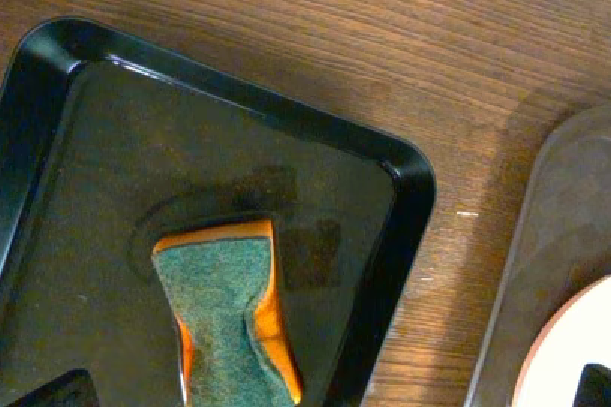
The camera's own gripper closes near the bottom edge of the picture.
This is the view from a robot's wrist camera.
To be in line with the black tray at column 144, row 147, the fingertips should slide 9.7 centimeters left.
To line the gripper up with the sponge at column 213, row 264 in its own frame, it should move 5.7 centimeters left and 4.3 centimeters down.
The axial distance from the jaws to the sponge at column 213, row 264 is 12.0 centimeters.
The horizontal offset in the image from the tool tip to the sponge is 5.7 centimeters left.
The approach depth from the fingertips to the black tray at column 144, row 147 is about 16.2 centimeters.
